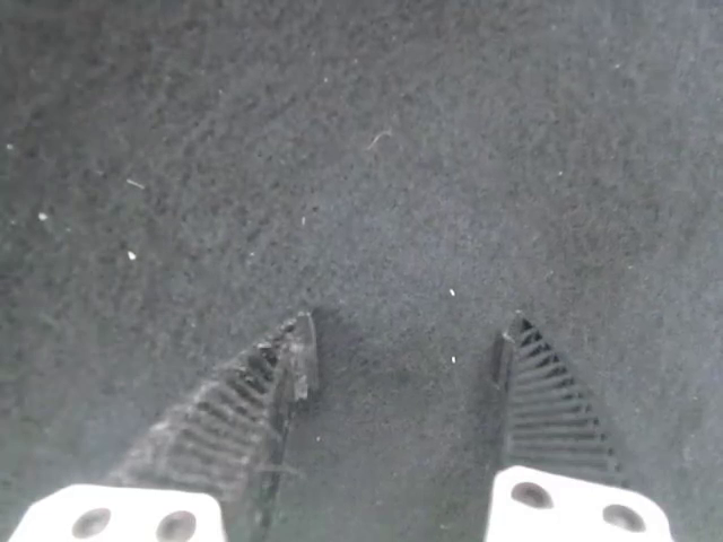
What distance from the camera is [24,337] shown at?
111mm

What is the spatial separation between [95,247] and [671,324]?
0.153 m

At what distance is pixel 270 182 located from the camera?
0.119 meters

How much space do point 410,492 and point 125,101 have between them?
119mm

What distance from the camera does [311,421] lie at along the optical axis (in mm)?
128

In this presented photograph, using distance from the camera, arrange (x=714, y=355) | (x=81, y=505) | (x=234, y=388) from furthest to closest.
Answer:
(x=714, y=355)
(x=234, y=388)
(x=81, y=505)

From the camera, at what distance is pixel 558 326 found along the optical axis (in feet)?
0.461

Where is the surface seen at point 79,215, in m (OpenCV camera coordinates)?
(-0.059, -0.010, 0.110)

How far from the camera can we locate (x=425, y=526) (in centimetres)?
14.1

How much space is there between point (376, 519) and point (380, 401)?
33 millimetres

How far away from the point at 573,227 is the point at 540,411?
0.197ft

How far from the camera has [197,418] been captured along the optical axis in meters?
0.087

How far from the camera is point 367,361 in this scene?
0.426 feet

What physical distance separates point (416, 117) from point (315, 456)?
0.289ft

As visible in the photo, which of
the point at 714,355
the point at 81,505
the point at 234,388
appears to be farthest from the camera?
the point at 714,355

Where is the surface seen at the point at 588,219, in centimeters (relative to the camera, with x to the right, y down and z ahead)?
(6.2, -1.2, 13.8)

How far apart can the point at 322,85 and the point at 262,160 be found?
0.022 m

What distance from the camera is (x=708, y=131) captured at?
14.1 centimetres

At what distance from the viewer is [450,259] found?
0.131m

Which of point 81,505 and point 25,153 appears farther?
point 25,153

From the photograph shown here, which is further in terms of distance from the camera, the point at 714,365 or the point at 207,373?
the point at 714,365

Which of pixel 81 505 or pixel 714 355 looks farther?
pixel 714 355

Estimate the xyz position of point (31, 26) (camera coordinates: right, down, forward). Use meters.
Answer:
(-0.066, -0.048, 0.104)
